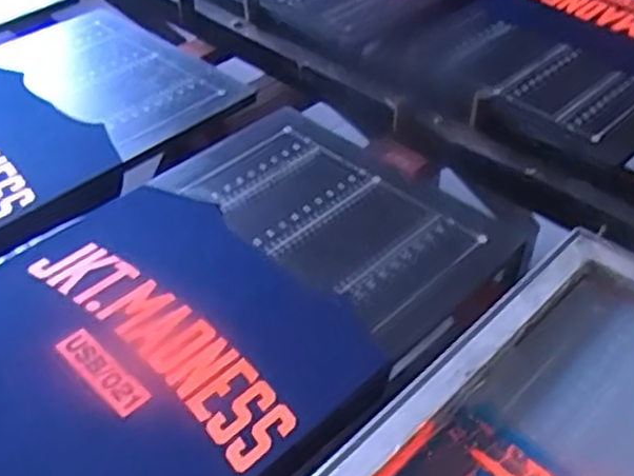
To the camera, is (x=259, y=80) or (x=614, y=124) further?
(x=259, y=80)

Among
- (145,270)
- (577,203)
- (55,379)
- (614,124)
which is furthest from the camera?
(614,124)

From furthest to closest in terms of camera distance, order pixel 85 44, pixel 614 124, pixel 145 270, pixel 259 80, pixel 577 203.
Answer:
pixel 259 80
pixel 85 44
pixel 614 124
pixel 577 203
pixel 145 270

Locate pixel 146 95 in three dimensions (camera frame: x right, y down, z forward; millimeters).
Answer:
(-241, -202, 1032)

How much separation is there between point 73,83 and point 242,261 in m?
0.462

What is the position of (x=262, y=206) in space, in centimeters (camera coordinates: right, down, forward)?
(-6.5, -3.7, 86.9)

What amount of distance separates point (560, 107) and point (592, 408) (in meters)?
0.494

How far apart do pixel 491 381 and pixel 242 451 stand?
0.239m

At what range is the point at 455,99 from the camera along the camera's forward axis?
0.995 m

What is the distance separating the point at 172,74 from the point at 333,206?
36.9 centimetres

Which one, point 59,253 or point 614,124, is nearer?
point 59,253

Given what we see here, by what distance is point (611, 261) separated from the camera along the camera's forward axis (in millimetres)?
773

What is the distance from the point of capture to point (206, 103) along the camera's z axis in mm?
1021

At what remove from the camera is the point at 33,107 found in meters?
1.017

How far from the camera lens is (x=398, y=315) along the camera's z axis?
29.72 inches

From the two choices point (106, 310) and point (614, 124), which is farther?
point (614, 124)

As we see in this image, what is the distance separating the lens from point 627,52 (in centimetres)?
113.1

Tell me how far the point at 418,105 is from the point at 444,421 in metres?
0.488

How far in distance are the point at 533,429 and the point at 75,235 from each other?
52.4cm

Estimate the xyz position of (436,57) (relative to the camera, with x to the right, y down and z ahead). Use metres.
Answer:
(0.180, -0.271, 1.100)

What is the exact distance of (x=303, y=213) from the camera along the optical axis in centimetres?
86.2

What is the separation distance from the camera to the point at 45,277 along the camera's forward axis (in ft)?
2.574

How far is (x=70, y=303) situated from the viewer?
76.5cm
